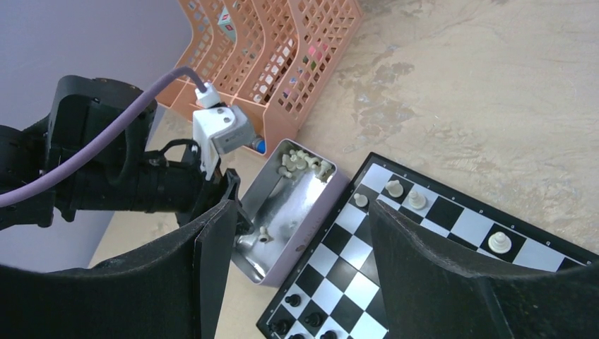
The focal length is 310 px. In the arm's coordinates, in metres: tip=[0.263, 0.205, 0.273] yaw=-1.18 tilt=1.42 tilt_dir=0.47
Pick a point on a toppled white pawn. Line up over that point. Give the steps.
Toppled white pawn: at (500, 241)
Going straight down, the gripper lands at: (415, 283)
Error right in the image ≈ 0.093 m
Error up in the image ≈ 0.029 m
Image right, in the arm's axes = (cos(yaw), sin(yaw)) = (cos(-1.18), sin(-1.18)) = (0.381, -0.925)
Image up, in the arm's axes = (-sin(yaw), cos(yaw)) = (0.925, 0.381)
Move = error right · image right + error up · image up = 0.093 · (0.381, -0.925) + 0.029 · (0.925, 0.381) = (0.062, -0.075) m
Goal = tip + move = (0.263, 0.205) + (0.062, -0.075) = (0.325, 0.130) m
Length of the move = √(0.062² + (-0.075)²) = 0.097 m
Lined up to begin with (within 0.02 m)? 0.097 ≥ 0.02, so no
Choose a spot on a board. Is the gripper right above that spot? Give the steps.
Board: at (331, 279)
Going straight down, the gripper lands at: (415, 283)
Error right in the image ≈ -0.097 m
Error up in the image ≈ 0.011 m
Image right, in the arm's axes = (cos(yaw), sin(yaw)) = (cos(-1.18), sin(-1.18)) = (0.381, -0.925)
Image up, in the arm's axes = (-sin(yaw), cos(yaw)) = (0.925, 0.381)
Move = error right · image right + error up · image up = -0.097 · (0.381, -0.925) + 0.011 · (0.925, 0.381) = (-0.027, 0.094) m
Goal = tip + move = (0.263, 0.205) + (-0.027, 0.094) = (0.236, 0.299) m
Length of the move = √((-0.027)² + 0.094²) = 0.098 m
Lined up (within 0.02 m)? 0.098 ≥ 0.02, so no
